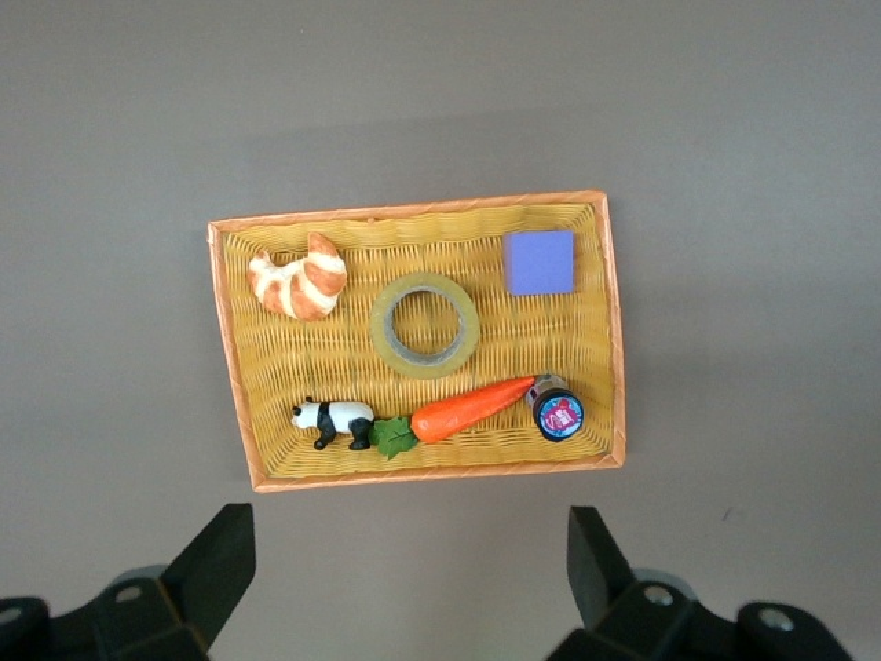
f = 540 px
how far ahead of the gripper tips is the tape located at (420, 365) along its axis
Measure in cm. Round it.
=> about 39 centimetres
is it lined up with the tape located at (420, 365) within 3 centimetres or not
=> yes
